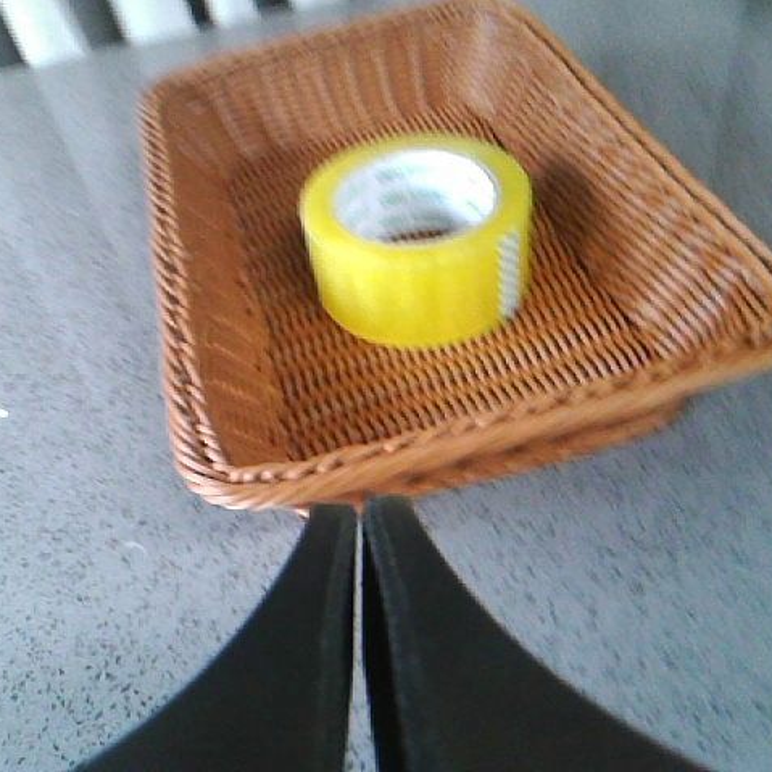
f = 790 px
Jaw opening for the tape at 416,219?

10.1 centimeters

